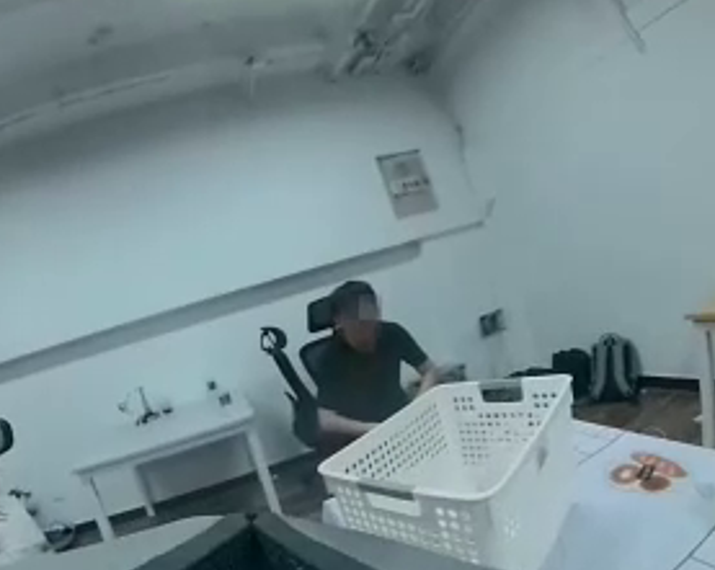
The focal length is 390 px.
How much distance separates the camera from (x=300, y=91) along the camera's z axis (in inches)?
124.70

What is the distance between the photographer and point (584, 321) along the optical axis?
2.956 meters

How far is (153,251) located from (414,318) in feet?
6.996

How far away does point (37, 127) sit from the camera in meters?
2.221

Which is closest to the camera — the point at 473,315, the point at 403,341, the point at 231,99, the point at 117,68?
the point at 403,341

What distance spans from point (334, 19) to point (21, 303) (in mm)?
3240

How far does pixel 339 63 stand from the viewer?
3055 millimetres

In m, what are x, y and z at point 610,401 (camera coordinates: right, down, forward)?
(1.739, 0.728, 2.504)

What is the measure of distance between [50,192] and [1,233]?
0.492 m

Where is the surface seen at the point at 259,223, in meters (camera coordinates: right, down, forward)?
(-0.722, -0.478, 2.887)

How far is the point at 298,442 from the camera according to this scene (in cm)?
283.4

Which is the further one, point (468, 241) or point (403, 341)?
point (468, 241)

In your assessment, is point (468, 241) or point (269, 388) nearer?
point (269, 388)

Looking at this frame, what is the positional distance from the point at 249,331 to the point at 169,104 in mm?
1912

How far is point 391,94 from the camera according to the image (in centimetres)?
350.1

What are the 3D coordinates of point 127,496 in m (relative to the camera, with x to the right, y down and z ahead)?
(-1.636, 1.581, 2.302)

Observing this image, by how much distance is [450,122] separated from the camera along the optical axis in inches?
145.40

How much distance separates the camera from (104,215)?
2438mm

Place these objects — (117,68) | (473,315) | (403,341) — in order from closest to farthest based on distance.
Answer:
(403,341), (117,68), (473,315)

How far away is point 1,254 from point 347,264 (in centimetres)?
267.3

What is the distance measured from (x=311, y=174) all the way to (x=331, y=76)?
93.2 cm

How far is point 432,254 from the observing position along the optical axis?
3456 millimetres
